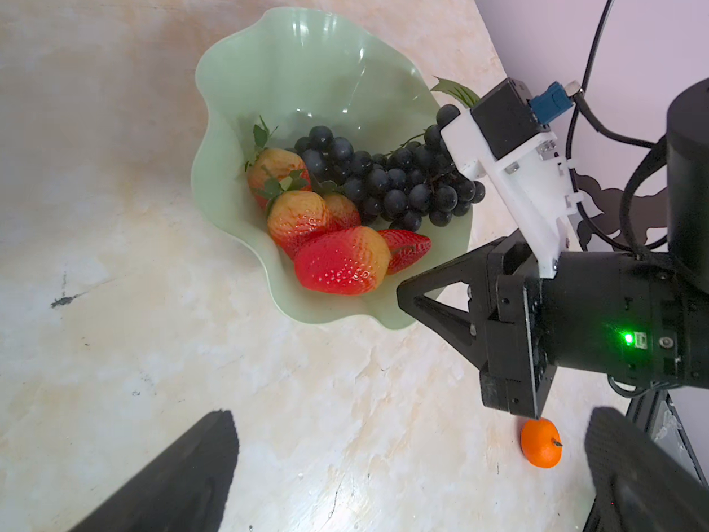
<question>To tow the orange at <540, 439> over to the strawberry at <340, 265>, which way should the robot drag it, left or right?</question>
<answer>left</answer>
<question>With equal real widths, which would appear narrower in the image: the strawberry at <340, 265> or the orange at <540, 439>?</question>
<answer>the orange</answer>
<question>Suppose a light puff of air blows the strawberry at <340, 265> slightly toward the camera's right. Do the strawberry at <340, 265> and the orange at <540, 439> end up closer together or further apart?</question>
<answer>closer together</answer>
